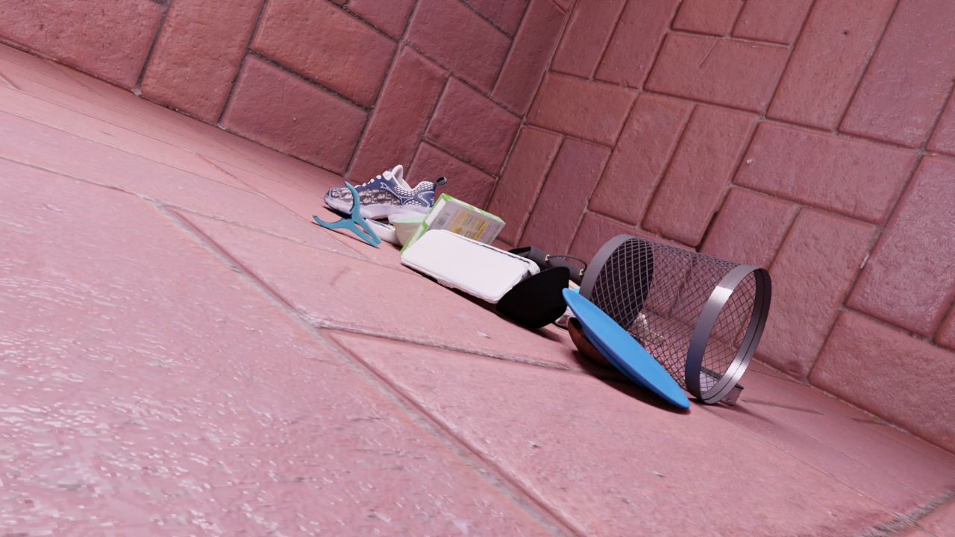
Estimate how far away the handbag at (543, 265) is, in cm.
155.0
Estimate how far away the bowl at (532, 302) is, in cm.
100.8
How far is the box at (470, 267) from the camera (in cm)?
110.9
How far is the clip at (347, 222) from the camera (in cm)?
114.9
